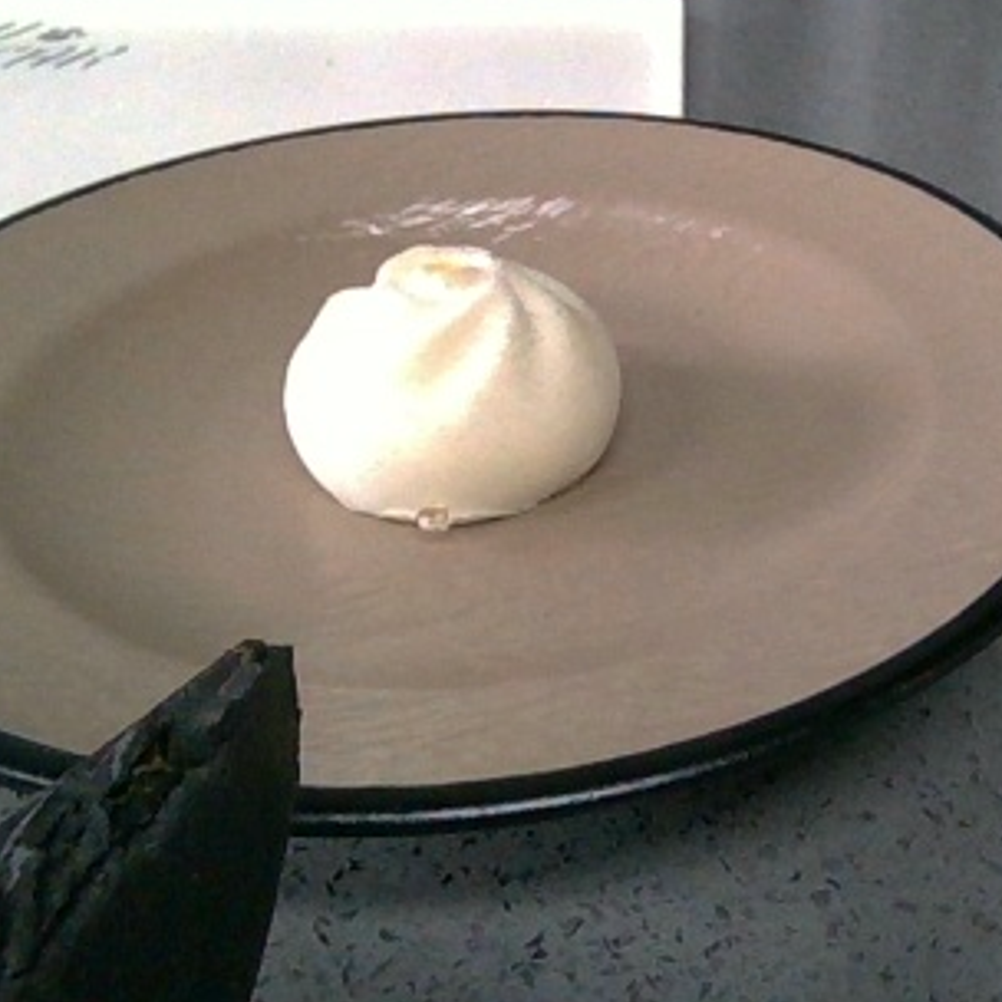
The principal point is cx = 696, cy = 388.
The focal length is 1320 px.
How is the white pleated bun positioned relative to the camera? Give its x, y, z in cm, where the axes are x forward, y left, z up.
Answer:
(21.8, 4.0, 0.0)
